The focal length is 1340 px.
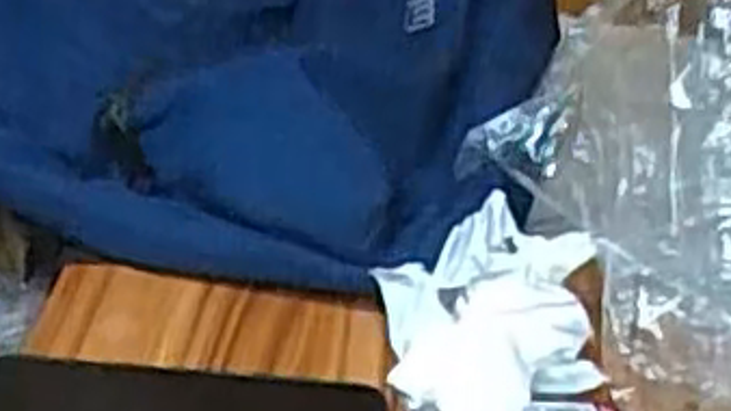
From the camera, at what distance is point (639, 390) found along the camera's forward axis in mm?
534

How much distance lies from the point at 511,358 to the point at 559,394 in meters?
0.058

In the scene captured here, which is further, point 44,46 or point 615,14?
point 44,46

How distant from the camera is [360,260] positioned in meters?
0.641

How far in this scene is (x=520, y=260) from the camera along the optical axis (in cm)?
63.8

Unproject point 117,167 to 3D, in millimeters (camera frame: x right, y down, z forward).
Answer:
(-122, -19, 655)

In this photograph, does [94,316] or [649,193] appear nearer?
[649,193]

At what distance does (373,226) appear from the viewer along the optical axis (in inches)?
25.99

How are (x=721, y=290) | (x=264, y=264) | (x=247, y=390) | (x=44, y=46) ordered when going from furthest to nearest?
(x=44, y=46) > (x=264, y=264) > (x=247, y=390) > (x=721, y=290)

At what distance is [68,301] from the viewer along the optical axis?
668 mm

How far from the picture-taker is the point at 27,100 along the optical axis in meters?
0.682

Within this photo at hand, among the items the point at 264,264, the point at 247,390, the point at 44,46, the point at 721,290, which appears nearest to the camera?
the point at 721,290

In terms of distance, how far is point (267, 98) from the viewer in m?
0.670

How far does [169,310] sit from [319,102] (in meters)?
0.128

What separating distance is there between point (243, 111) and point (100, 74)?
0.271 ft

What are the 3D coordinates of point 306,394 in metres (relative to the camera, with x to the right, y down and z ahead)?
(-0.026, 0.082, 0.580)

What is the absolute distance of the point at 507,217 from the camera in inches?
25.51

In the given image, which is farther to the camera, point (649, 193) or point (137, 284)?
point (137, 284)

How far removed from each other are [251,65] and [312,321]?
0.433 feet

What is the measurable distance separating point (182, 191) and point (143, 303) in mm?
61

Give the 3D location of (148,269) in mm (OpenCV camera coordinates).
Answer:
(-109, 32, 664)

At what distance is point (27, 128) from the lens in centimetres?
66.8

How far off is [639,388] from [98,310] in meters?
0.275
